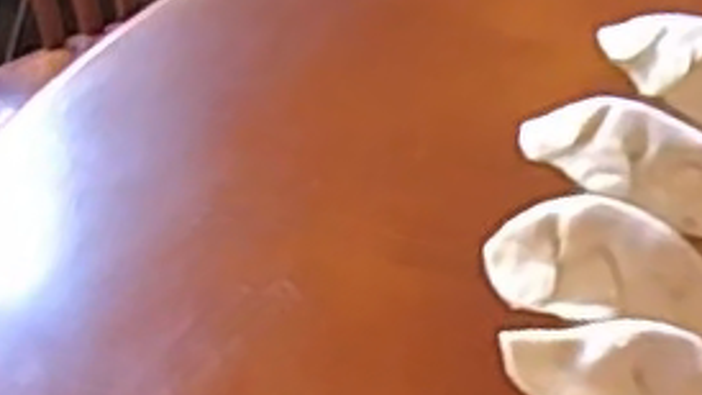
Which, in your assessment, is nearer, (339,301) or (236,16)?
(339,301)

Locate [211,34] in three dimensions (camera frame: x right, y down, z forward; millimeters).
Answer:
(-68, -79, 691)

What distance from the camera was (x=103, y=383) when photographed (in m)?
0.500

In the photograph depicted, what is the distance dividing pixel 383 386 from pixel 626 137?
11.8 centimetres

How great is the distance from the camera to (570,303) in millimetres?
424

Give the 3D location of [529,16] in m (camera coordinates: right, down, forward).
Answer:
(0.085, -0.087, 0.686)

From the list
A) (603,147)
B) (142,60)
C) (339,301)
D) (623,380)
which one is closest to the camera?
(623,380)

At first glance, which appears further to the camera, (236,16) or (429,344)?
(236,16)

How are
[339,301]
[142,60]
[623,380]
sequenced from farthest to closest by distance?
1. [142,60]
2. [339,301]
3. [623,380]

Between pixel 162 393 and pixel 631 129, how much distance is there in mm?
183

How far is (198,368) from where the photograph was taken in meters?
0.506

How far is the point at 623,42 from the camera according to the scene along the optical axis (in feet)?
1.733

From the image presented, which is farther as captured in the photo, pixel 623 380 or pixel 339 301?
pixel 339 301

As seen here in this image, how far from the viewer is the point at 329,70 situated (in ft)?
2.170

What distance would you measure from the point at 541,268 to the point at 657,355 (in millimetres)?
52

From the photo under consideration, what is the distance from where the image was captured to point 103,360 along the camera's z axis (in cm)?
50.8

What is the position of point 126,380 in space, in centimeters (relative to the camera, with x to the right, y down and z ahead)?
(-7.9, 6.4, 50.0)

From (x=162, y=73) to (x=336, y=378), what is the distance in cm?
21.6

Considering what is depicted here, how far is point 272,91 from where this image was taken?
647 mm

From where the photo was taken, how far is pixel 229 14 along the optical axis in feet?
2.320

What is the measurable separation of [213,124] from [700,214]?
0.239 metres

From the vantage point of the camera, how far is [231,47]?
26.73 inches

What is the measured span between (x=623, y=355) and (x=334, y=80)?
29.5cm
